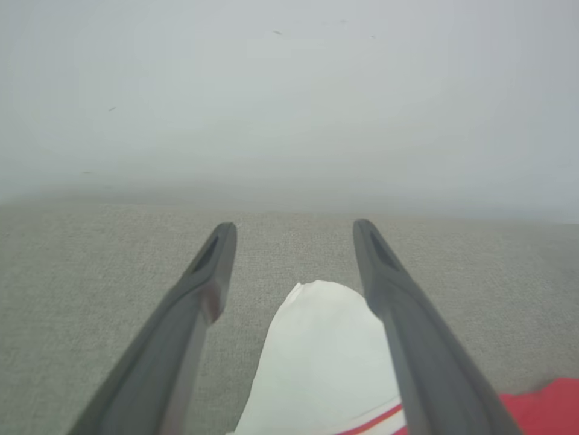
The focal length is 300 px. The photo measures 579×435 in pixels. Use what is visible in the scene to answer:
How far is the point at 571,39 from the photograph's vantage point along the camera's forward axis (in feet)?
1.16

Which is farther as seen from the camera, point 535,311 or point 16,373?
point 535,311

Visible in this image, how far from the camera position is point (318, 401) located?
209mm

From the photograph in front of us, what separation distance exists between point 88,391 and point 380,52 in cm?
44.2

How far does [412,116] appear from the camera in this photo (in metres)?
0.43

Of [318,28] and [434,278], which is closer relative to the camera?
[434,278]

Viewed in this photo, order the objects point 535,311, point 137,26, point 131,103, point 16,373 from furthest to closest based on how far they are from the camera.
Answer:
point 131,103 > point 137,26 > point 535,311 > point 16,373

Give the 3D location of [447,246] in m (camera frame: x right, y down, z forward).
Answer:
(0.193, 0.035, 0.352)

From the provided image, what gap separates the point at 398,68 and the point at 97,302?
423 mm

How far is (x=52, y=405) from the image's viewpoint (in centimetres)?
19.3

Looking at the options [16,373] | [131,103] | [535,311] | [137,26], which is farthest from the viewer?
[131,103]

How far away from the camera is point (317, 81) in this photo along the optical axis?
0.39 m

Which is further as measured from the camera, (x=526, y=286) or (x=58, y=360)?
(x=526, y=286)

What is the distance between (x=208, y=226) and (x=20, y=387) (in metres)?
0.19

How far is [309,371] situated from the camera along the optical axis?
0.734 ft

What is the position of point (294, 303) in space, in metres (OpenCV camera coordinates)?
(0.004, 0.076, 0.265)

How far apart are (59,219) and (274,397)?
0.28 metres

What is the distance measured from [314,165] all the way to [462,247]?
0.813 feet

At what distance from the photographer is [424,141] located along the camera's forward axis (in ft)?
1.50

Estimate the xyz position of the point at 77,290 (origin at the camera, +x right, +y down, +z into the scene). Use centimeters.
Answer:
(-17.6, 6.1, 25.5)

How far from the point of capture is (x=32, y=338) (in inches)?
8.76

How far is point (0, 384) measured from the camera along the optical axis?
19.8cm

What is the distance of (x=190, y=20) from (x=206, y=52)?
0.04 m
